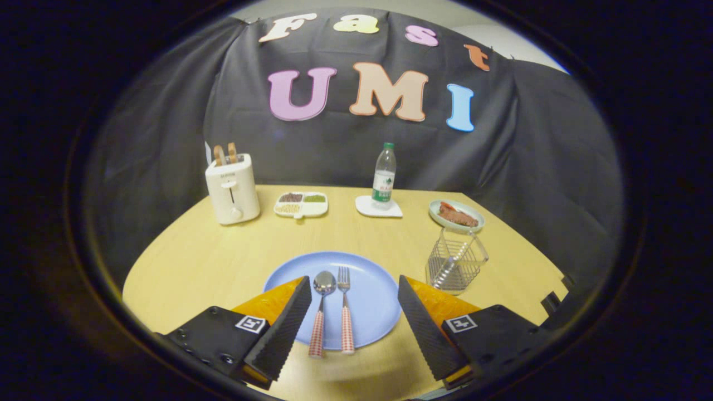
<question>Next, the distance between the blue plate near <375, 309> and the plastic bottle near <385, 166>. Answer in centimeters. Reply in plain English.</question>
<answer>About 42.3 centimeters.</answer>
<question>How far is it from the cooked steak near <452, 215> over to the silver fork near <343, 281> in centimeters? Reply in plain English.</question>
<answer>About 40.4 centimeters apart.</answer>
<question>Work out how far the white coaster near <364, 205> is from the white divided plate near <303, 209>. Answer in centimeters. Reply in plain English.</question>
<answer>Approximately 19.1 centimeters.</answer>
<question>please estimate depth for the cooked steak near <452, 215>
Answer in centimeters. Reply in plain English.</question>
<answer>About 51.2 centimeters.</answer>
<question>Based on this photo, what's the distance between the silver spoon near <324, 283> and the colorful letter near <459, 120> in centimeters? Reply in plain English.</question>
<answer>That's roughly 94.8 centimeters.</answer>
